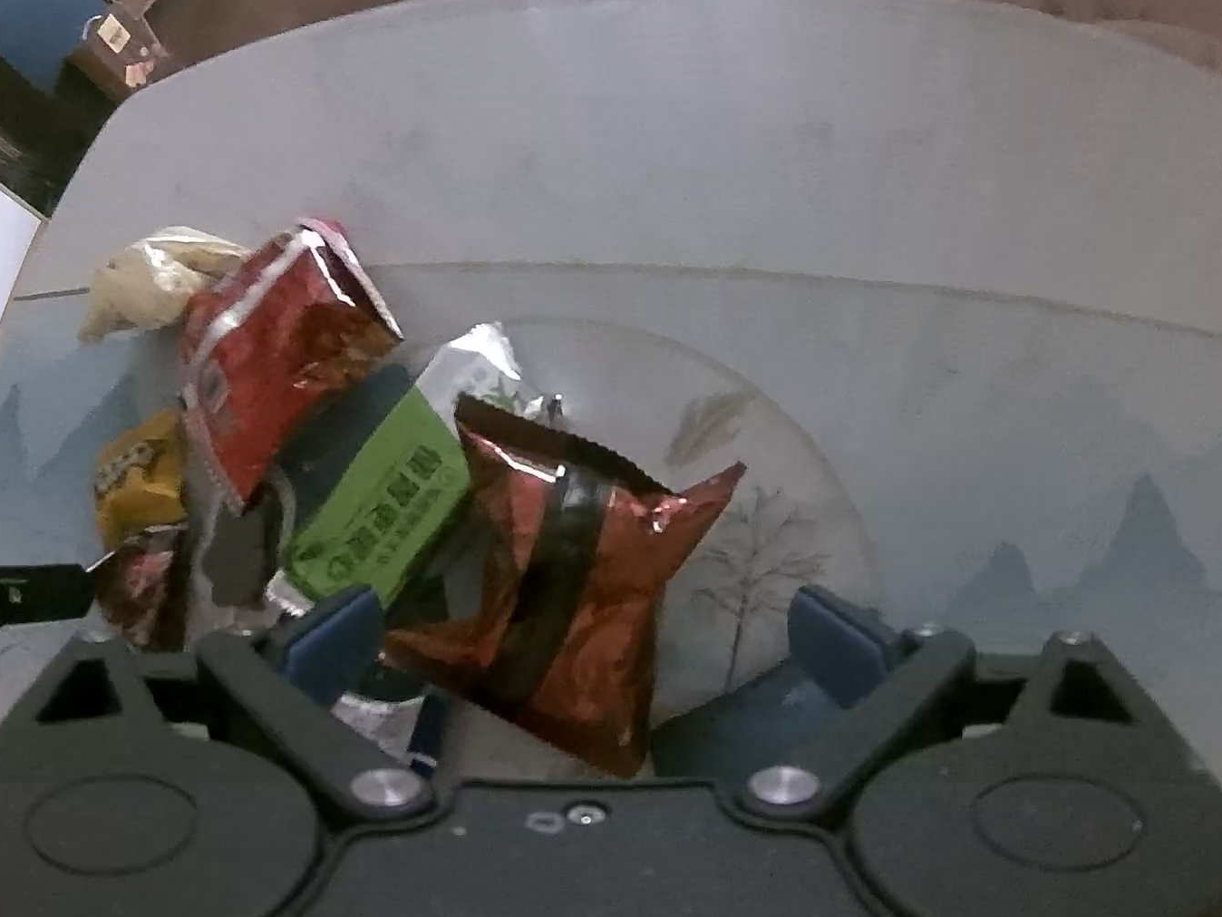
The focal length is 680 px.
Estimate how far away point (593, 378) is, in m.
0.238
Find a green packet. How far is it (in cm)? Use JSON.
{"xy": [399, 491], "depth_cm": 21.8}
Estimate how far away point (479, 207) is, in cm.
27.1
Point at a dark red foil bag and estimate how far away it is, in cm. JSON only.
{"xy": [590, 540], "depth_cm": 16.7}
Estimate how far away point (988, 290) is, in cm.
21.7
